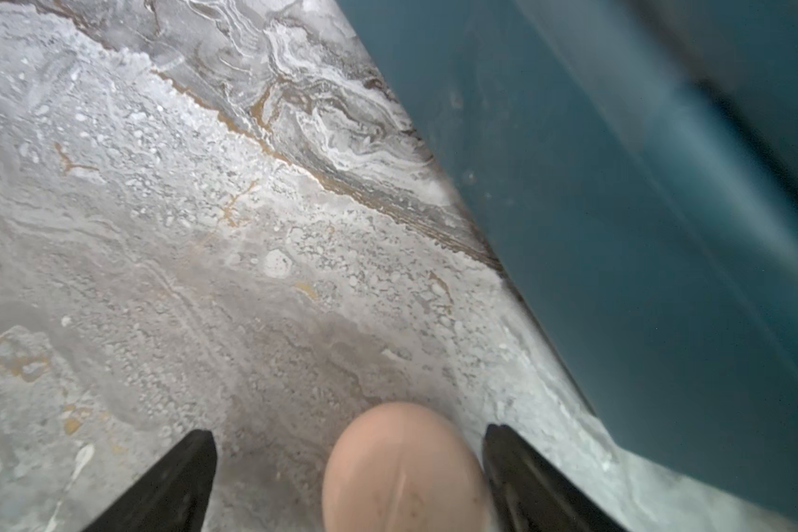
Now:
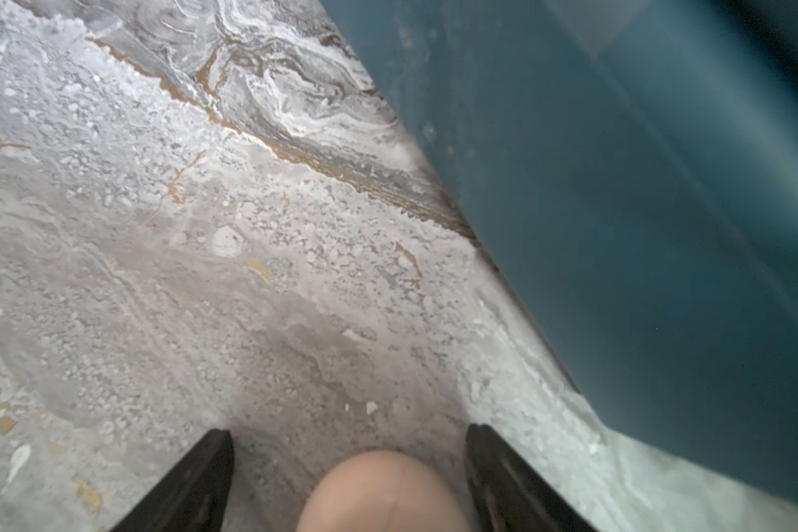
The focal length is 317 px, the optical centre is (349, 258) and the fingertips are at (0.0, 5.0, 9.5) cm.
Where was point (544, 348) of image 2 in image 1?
[563, 373]
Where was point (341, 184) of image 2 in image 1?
[381, 216]
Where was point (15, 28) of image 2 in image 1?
[86, 59]
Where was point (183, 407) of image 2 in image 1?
[235, 414]
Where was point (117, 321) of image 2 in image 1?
[176, 333]
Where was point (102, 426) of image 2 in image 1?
[160, 430]
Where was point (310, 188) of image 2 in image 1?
[353, 218]
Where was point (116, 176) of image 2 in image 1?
[177, 199]
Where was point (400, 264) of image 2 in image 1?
[434, 291]
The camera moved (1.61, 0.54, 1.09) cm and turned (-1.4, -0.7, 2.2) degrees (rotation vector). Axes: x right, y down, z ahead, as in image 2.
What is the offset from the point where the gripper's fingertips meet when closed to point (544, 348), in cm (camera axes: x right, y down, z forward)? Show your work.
Match in image 1: (563, 373)
Lens distortion: small
Without the rotation = (563, 373) rotated by (1.4, 0.7, -2.2) degrees = (571, 357)
Disparity in x = 571 - 544 = 27 px
Pixels from centre = 571 - 349 = 222 px
Depth = (focal length * move right - pixels from centre * move ahead) / disparity = (317 * 1.61 - 222 * 1.09) / 27 = (510.37 - 241.98) / 27 = 268.39 / 27 = 9.9 cm
Right of the camera ≈ 6.1 cm
Down from the camera ≈ 2.6 cm
Offset = (right, down, depth) - fingertips = (6.1, 2.6, 9.9) - (0.0, 5.0, 9.5) = (6.1, -2.4, 0.4) cm
Between the fingers? no
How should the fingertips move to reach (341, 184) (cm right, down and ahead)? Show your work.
Match in image 1: (381, 216)
Lens distortion: small
Without the rotation = (381, 216) rotated by (1.4, 0.7, -2.2) degrees = (383, 207)
Disparity in x = 383 - 341 = 42 px
Pixels from centre = 383 - 349 = 34 px
Depth = (focal length * move right - pixels from centre * move ahead) / disparity = (317 * 1.61 - 34 * 1.09) / 42 = (510.37 - 37.06) / 42 = 473.31 / 42 = 11.3 cm
Right of the camera ≈ -0.3 cm
Down from the camera ≈ -2.4 cm
Offset = (right, down, depth) - fingertips = (-0.3, -2.4, 11.3) - (0.0, 5.0, 9.5) = (-0.3, -7.4, 1.8) cm
Between the fingers? no
